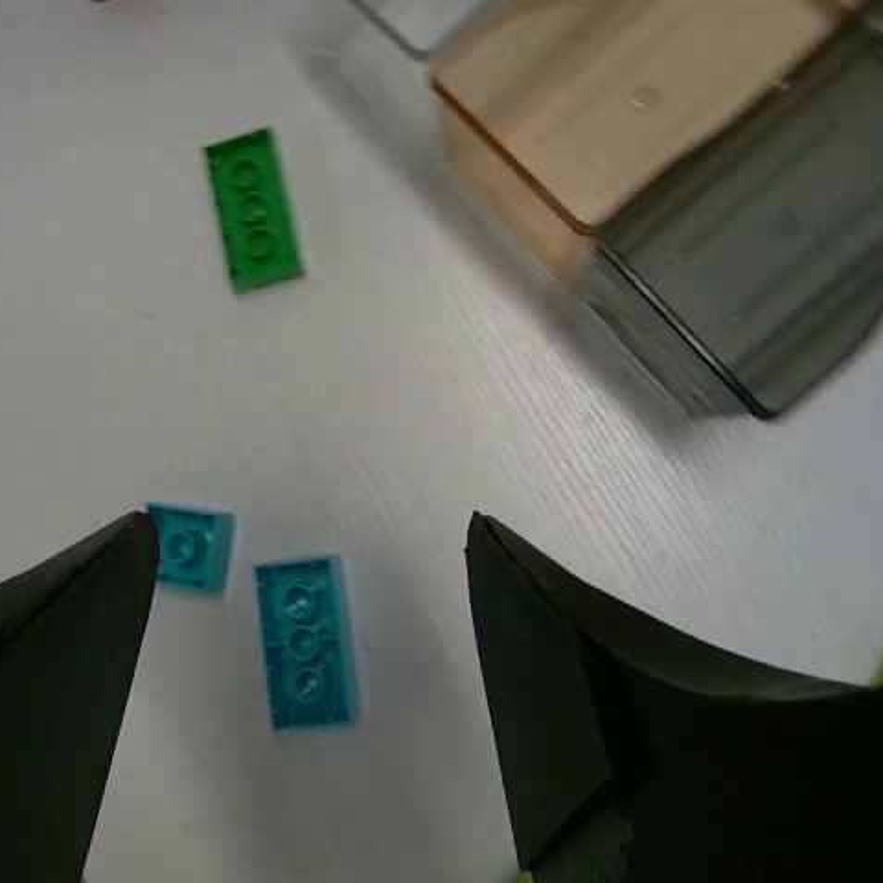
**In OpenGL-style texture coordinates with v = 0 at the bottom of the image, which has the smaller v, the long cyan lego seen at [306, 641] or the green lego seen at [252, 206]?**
The long cyan lego

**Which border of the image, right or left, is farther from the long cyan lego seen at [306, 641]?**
Right

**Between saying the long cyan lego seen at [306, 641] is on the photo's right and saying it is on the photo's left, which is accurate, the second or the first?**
The second

